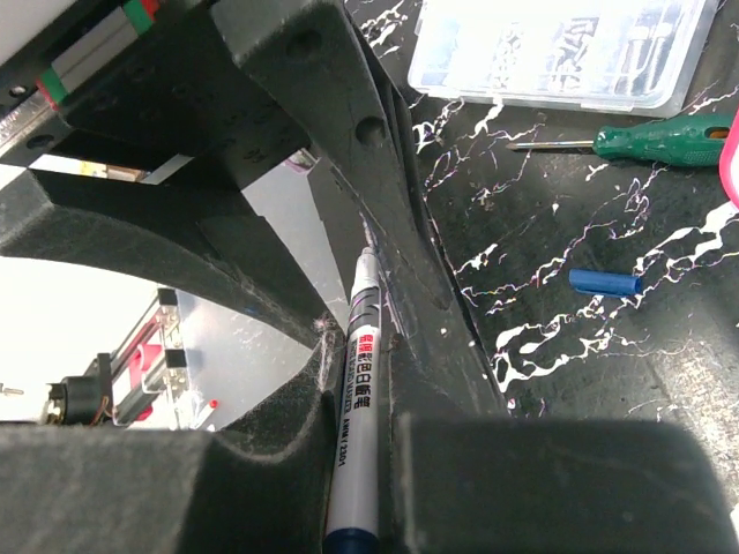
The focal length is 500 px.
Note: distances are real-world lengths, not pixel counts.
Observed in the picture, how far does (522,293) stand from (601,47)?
6.41 inches

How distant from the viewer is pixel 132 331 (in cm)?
93.9

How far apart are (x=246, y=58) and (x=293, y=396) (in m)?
0.06

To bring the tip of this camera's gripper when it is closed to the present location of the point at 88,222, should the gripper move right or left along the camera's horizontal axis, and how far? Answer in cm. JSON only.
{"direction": "left", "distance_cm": 6.3}

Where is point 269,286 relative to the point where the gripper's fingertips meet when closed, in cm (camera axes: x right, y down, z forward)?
(-3.2, -1.6, 1.6)

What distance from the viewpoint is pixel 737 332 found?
0.834ft

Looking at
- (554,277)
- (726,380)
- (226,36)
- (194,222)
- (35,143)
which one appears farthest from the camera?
(554,277)

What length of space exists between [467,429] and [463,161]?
1.288 feet

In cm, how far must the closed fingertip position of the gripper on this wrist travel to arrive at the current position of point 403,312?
29.4

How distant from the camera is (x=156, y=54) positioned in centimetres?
10.3

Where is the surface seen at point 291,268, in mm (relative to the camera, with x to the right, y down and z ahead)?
(-29, -3, 190)

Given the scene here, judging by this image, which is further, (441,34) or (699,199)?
(441,34)

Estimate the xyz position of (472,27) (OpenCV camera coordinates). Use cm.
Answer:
(7.5, -18.0, 35.8)

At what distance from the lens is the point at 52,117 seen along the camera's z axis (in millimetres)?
112

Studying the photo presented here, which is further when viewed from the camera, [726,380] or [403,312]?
[403,312]

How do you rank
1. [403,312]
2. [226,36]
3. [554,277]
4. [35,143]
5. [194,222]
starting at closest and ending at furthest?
[226,36]
[35,143]
[194,222]
[554,277]
[403,312]

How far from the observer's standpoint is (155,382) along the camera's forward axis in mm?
825

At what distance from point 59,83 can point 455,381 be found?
1.115 feet

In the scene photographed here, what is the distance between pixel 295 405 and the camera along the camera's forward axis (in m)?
0.09

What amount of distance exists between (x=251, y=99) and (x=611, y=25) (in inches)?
9.55

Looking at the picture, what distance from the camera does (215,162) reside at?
158mm

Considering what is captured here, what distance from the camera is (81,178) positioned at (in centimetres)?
11.8

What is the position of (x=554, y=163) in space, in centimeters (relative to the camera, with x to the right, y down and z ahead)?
(13.0, -7.9, 34.4)

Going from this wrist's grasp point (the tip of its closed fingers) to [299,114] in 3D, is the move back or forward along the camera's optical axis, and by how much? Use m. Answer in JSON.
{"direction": "back", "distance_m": 0.036}

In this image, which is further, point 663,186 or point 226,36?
point 663,186

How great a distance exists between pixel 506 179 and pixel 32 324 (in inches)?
63.81

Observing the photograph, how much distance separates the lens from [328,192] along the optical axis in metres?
0.54
